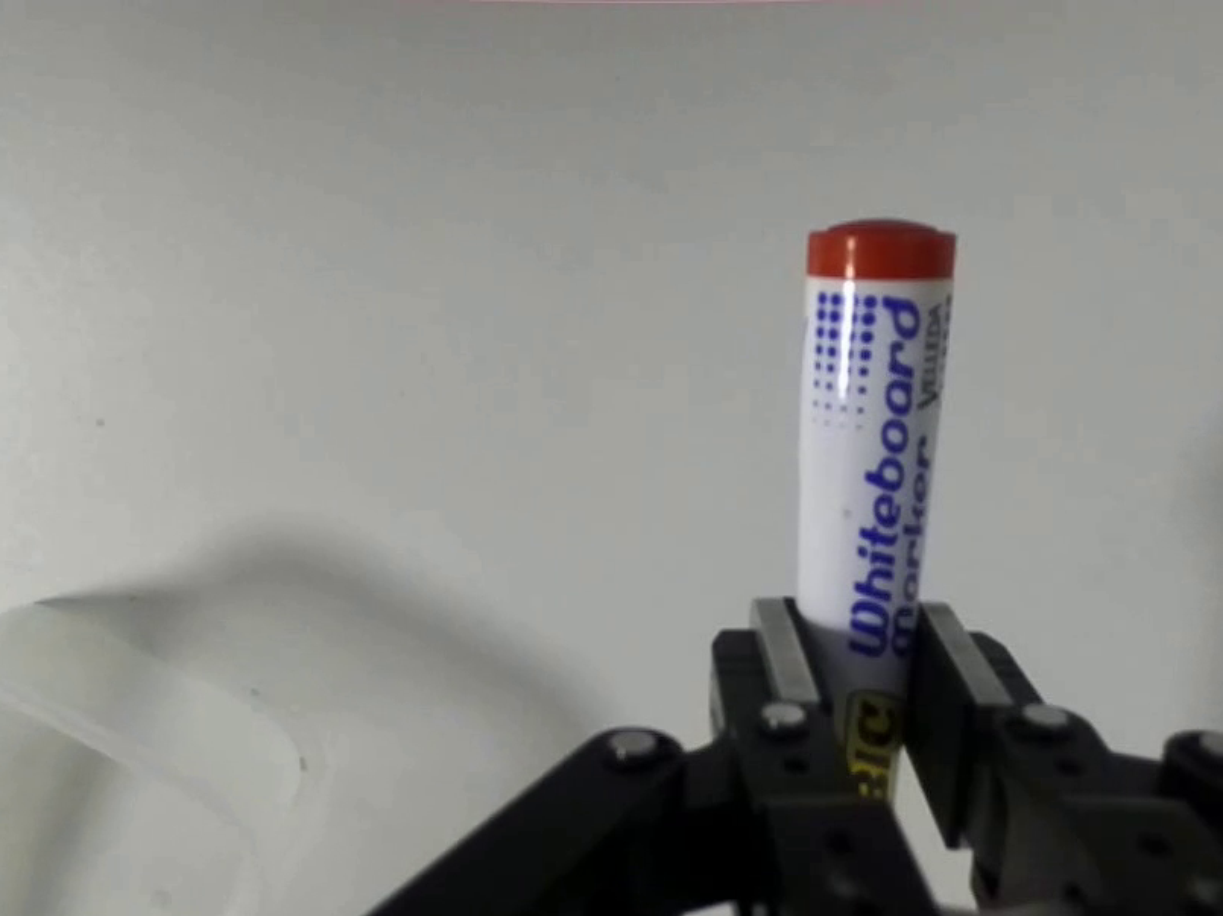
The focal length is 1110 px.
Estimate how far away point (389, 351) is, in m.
0.25
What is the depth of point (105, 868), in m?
0.30
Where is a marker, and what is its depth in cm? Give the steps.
Pixel: (877, 442)
Opposite edges: (800, 501), (927, 509)
Size in pixels = sqrt((927 - 800)^2 + (509 - 501)^2) = 127 px
Physical size ≈ 1.7 cm
Distance from the camera = focal length * physical size / size in pixels = 1110 * 1.7 / 127 = 14.9 cm
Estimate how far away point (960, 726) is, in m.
0.14
